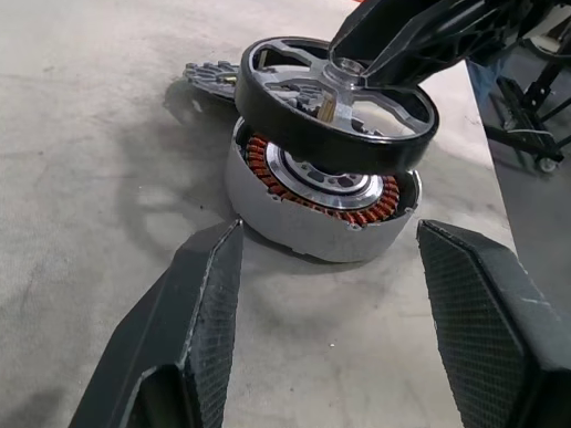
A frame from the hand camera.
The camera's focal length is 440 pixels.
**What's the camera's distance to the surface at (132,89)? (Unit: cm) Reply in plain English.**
Looking through the camera, the surface at (132,89) is about 23.8 centimetres away.

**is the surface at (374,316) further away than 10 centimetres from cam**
Yes.

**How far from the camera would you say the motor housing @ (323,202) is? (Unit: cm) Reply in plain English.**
The depth of the motor housing @ (323,202) is 17.5 centimetres.

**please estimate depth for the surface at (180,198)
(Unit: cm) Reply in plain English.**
Looking through the camera, the surface at (180,198) is about 18.7 centimetres away.

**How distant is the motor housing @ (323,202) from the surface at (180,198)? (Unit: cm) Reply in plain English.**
The distance separating the surface at (180,198) and the motor housing @ (323,202) is roughly 6.2 centimetres.

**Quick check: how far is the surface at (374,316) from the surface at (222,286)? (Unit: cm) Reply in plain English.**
From the surface at (374,316) to the surface at (222,286) it is 9.7 centimetres.

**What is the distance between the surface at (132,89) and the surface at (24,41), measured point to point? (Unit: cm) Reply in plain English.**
The distance separating the surface at (132,89) and the surface at (24,41) is roughly 7.1 centimetres.

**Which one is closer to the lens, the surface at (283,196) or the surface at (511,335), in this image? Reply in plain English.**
Of the surface at (511,335) and the surface at (283,196), the one nearer the lens is the surface at (511,335).

